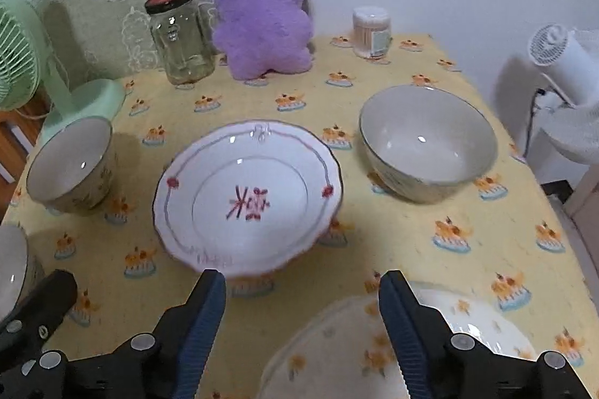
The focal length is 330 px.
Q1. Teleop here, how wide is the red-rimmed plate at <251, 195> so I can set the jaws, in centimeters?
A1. roughly 17.4 cm

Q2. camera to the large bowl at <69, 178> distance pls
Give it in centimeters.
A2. roughly 33.4 cm

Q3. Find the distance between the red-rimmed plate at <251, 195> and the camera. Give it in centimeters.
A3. roughly 32.0 cm

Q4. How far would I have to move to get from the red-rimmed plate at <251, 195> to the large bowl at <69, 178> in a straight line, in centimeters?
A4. roughly 23.7 cm

